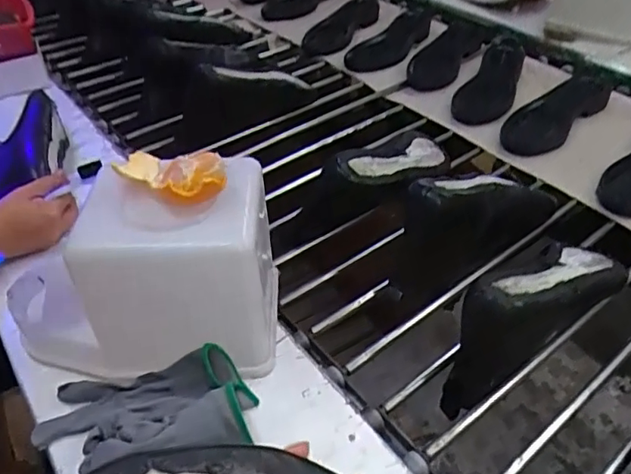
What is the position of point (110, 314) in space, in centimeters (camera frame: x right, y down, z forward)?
(-18.3, 6.9, 49.2)

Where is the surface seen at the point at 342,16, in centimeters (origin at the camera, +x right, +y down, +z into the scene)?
(6.6, -54.0, 135.7)

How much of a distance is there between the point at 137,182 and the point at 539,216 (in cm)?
52.0

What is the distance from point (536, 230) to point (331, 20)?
0.85 metres

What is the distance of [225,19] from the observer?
1.59m

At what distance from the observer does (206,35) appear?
1.16 m

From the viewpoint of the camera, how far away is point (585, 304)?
592 mm

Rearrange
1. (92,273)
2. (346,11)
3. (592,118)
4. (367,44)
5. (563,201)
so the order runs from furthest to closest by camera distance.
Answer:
(346,11) > (367,44) > (592,118) > (563,201) > (92,273)

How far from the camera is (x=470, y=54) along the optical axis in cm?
112.5

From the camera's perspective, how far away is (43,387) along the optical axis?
54.0 cm

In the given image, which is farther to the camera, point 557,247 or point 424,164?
point 424,164

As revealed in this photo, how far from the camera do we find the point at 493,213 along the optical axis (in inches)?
26.81

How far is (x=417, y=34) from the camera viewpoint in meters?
1.21

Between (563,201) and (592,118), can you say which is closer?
(563,201)

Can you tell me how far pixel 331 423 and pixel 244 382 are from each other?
89mm

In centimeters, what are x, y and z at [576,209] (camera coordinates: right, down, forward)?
(36.7, -3.9, 78.0)

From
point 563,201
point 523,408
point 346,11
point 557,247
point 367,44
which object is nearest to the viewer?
point 557,247

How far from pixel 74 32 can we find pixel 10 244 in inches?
38.37

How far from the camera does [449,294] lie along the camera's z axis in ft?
2.12

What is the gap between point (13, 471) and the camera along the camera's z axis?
99.9 centimetres

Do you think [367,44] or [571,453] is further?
[367,44]

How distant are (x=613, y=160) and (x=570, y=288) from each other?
1.285 feet

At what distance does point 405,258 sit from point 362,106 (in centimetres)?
47.6
